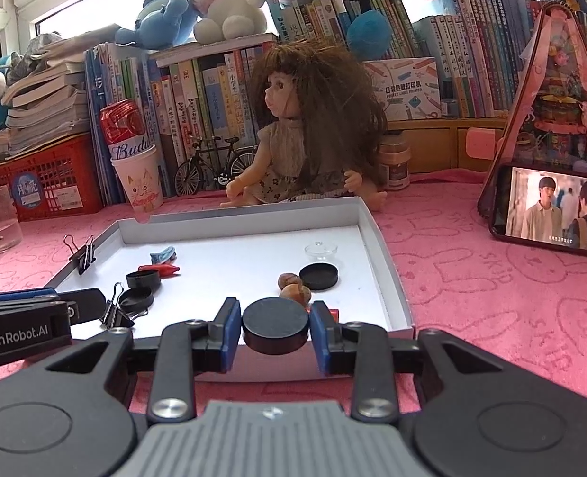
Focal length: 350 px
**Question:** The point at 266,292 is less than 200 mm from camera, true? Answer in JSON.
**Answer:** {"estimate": false}

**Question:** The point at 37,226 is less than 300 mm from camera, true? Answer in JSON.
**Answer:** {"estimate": false}

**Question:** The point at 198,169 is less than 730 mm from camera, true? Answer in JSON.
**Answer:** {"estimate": true}

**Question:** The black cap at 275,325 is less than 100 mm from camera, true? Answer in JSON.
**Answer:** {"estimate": false}

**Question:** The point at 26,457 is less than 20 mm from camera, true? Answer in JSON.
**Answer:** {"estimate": false}

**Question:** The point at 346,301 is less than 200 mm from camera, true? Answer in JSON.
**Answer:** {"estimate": false}

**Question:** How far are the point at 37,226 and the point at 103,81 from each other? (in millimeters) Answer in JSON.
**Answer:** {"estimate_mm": 306}

